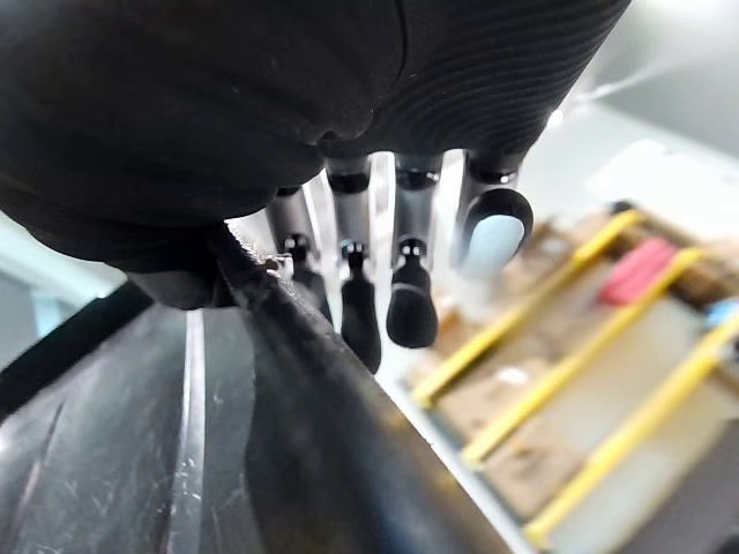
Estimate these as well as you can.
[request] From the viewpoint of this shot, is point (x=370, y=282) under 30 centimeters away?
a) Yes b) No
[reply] a
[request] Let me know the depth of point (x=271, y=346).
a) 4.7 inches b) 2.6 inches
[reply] b
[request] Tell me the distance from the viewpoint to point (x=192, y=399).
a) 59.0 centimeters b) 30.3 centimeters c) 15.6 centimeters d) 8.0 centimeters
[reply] d
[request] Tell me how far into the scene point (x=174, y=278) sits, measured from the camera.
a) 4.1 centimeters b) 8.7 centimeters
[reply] b
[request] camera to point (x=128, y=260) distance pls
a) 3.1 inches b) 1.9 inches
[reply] a
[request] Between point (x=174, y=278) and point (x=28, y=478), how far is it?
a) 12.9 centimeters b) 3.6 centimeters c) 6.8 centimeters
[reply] a
